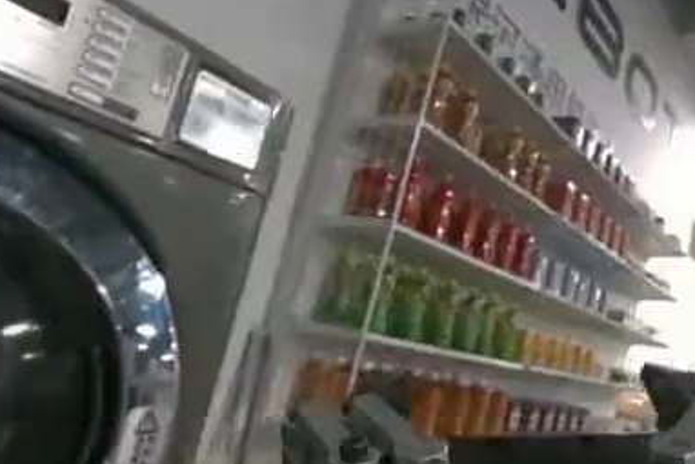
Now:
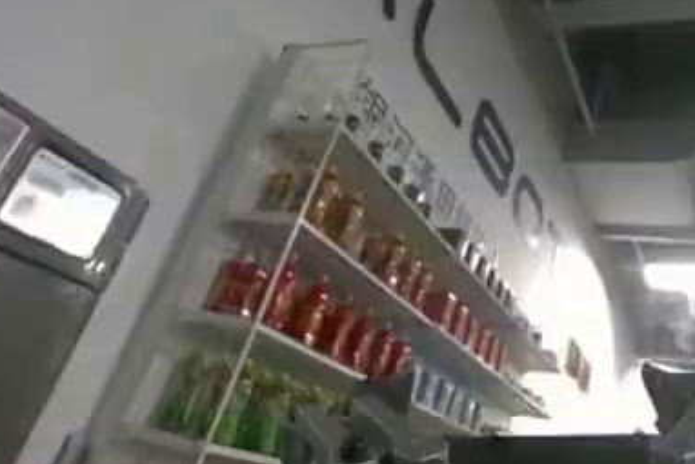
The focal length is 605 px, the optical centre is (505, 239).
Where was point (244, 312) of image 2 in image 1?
[380, 213]
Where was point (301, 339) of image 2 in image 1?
[434, 235]
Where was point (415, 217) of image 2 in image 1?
[530, 109]
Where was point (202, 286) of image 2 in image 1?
[340, 192]
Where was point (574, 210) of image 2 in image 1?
[691, 86]
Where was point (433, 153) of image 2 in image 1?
[540, 40]
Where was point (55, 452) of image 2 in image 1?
[244, 343]
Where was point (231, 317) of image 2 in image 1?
[369, 219]
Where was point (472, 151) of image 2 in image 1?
[579, 34]
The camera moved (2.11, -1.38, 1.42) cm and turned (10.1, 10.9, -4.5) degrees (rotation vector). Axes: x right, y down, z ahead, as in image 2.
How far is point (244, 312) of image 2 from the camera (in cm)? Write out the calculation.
Same point in image 1: (380, 213)
Lens distortion: small
With the camera's turn undone = (380, 213) rotated by (-10.1, -10.9, 4.5) degrees = (250, 307)
Parallax in x = 250 - 244 = 6 px, too small to triangulate
Depth by eye ≈ 181.3 cm
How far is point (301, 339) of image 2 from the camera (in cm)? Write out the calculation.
Same point in image 1: (434, 235)
Lens distortion: small
With the camera's turn undone = (434, 235) rotated by (-10.1, -10.9, 4.5) degrees = (307, 334)
Parallax in x = 307 - 301 = 6 px, too small to triangulate
Depth by eye ≈ 197.6 cm
